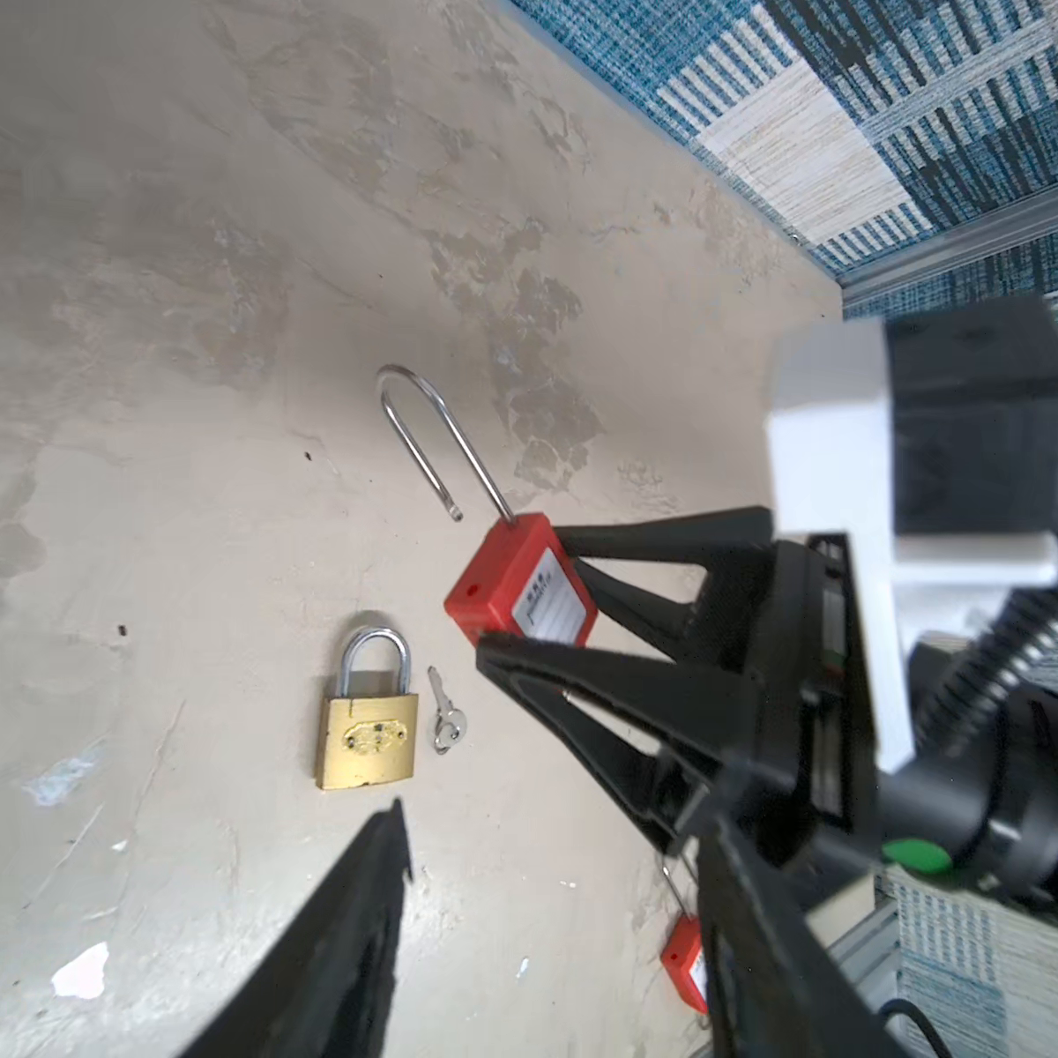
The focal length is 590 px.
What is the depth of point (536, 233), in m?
0.423
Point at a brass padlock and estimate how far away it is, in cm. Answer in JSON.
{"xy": [365, 755], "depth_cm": 29.0}
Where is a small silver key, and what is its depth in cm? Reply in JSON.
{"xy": [453, 725], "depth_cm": 34.0}
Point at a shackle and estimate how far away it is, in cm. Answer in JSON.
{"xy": [394, 368], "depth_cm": 33.7}
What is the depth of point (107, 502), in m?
0.247
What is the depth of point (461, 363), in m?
0.370
